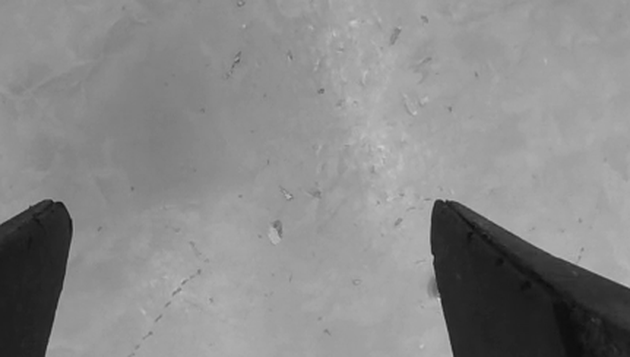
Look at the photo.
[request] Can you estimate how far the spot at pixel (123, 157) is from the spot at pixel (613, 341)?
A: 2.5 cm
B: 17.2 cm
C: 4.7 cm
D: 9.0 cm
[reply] B
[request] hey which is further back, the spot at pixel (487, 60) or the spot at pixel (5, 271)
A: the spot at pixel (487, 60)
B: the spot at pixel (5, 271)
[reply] A
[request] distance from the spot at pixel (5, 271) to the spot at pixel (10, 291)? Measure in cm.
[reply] 0.5 cm.
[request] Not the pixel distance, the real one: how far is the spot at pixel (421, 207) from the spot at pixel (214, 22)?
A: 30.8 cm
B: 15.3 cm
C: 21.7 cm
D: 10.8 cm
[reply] D
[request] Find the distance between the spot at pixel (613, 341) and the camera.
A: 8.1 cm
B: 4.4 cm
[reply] A
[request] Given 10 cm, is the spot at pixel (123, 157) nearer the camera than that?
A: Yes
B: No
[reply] B
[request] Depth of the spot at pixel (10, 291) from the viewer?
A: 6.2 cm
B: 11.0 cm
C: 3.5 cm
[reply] B
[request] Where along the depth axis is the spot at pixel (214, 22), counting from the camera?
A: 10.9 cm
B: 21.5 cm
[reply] B
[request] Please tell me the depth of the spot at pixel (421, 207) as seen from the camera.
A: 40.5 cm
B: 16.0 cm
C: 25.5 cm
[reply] C
